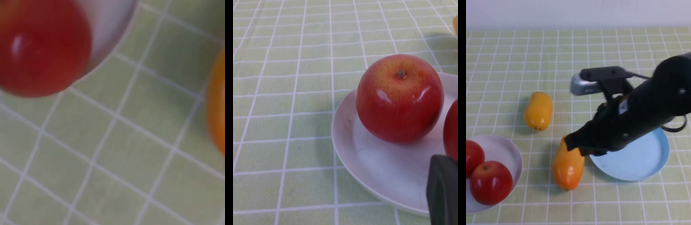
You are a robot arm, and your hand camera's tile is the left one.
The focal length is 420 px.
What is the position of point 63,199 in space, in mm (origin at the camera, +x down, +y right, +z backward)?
(68, -38, -333)

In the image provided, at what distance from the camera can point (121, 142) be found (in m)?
0.310

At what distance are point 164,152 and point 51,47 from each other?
106mm

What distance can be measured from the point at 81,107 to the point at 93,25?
0.062 meters

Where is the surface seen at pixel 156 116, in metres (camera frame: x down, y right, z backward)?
(0.003, 0.031, -0.298)

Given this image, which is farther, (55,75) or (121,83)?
(121,83)

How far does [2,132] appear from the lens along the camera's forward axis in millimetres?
356

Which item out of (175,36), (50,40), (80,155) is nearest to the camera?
(50,40)

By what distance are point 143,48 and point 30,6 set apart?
86 millimetres

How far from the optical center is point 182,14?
0.943 feet

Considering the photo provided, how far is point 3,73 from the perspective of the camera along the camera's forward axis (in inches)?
10.40

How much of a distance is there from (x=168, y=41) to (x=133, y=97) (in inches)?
1.87

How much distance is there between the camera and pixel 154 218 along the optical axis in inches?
11.80

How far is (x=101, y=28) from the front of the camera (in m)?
0.312

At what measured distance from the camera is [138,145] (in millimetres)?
304

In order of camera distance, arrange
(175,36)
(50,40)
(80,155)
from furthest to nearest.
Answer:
1. (80,155)
2. (175,36)
3. (50,40)

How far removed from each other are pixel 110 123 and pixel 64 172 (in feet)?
0.181

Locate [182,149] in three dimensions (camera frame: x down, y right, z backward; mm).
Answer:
(26, 49, -290)

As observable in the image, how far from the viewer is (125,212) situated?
0.310 meters

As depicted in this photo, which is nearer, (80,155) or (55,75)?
(55,75)

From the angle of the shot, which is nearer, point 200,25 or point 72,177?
point 200,25

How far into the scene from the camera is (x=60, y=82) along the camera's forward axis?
280 millimetres

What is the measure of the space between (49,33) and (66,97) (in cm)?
8.0
